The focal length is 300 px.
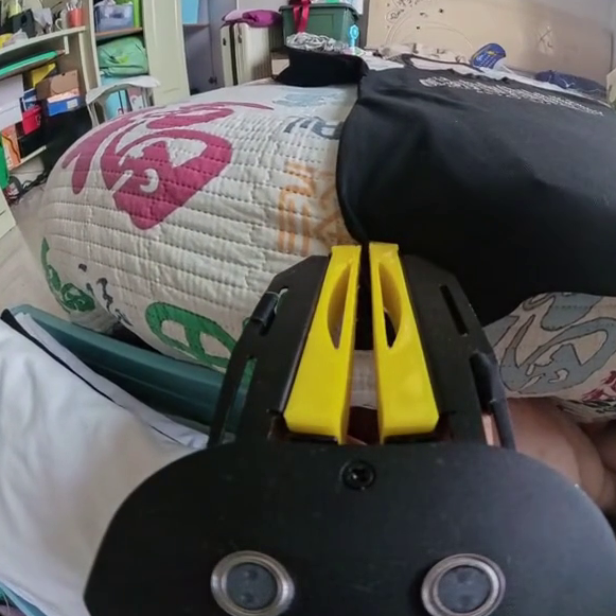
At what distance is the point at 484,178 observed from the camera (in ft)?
0.50

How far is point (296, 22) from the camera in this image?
160.8 cm

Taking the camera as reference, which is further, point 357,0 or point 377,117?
point 357,0

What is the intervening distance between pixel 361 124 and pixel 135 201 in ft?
0.72

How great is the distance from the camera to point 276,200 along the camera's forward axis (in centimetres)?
22.7

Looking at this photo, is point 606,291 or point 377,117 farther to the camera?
point 377,117

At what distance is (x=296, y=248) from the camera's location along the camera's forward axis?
223 millimetres

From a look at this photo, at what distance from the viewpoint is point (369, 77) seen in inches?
17.20

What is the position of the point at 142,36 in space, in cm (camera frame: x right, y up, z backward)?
(-150.2, 200.8, -156.7)

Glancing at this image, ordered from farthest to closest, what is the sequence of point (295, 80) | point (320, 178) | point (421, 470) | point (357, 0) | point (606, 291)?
point (357, 0) > point (295, 80) > point (320, 178) > point (606, 291) > point (421, 470)

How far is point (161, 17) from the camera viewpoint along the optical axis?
153.8cm

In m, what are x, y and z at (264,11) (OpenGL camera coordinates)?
(-0.509, 2.330, -1.631)

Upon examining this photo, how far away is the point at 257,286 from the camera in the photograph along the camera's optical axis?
0.23 meters

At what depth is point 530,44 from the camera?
132.8cm

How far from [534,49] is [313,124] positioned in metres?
2.90

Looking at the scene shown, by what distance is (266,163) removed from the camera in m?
0.23

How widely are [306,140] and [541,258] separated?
22.0 centimetres

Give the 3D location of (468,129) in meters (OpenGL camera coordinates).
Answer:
(0.134, 0.149, -0.195)

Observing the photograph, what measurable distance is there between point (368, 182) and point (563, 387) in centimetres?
26.1

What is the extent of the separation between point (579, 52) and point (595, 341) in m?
3.19

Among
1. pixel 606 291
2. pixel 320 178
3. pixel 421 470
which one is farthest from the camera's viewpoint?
pixel 320 178

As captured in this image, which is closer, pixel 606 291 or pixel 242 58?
pixel 606 291

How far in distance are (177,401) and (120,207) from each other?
295 mm
